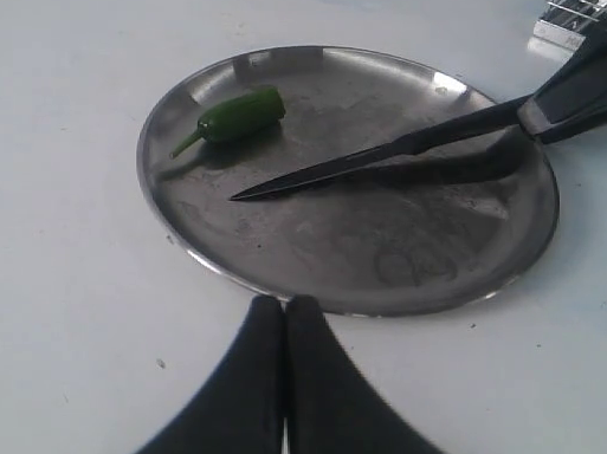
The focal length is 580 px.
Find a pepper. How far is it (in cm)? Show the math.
Location: (241, 114)
Endpoints: (218, 104), (232, 142)
Apparent size = √((232 - 218)² + (142 - 104)²) = 40 px
Physical size ≈ 2.6 cm
Depth = focal length · physical size / apparent size = 580 · 2.6 / 40 = 37.7 cm
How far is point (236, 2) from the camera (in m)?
0.570
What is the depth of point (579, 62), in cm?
34.3
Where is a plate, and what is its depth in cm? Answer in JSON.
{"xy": [373, 270], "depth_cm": 30.3}
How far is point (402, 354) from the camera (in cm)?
26.6
